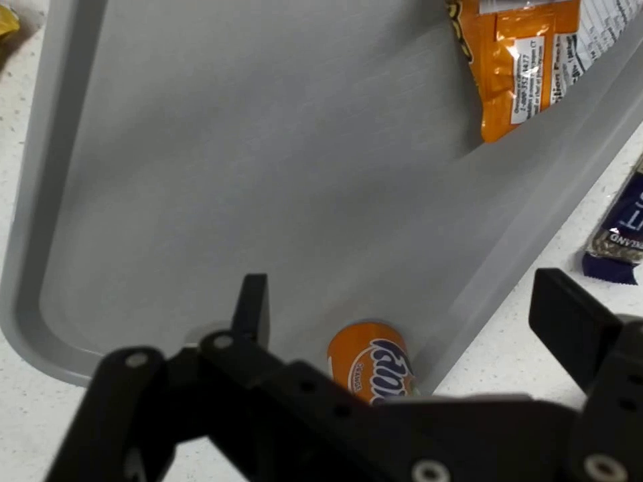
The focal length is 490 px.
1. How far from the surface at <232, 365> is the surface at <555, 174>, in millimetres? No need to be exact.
Approx. 263mm
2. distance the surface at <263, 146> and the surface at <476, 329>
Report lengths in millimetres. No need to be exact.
Approx. 194mm
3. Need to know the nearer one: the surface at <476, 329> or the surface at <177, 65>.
The surface at <177, 65>
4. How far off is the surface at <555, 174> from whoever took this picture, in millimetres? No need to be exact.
Approx. 301mm
